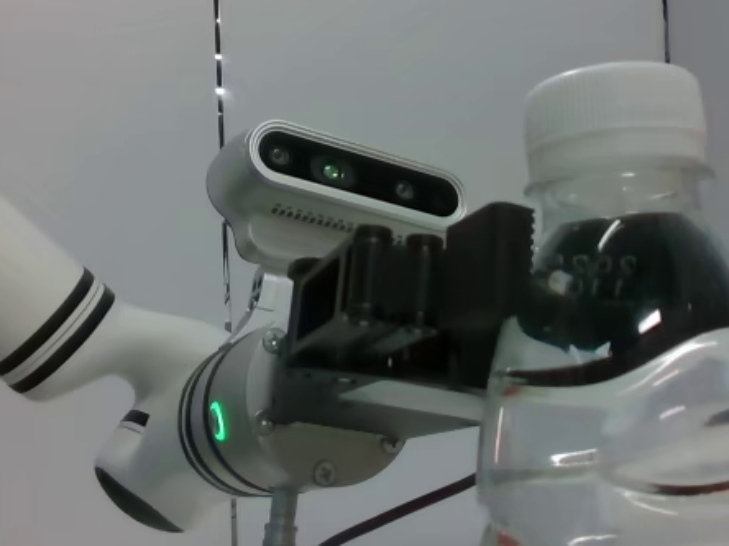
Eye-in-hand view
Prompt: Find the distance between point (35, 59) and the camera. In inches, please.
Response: About 31.8 in.

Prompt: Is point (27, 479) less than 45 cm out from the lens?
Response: No.

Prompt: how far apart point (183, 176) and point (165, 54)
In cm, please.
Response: About 10.2 cm.

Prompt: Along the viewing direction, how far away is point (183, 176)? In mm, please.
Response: About 830 mm.

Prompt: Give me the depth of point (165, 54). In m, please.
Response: About 0.829 m.

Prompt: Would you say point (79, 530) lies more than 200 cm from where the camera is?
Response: No.

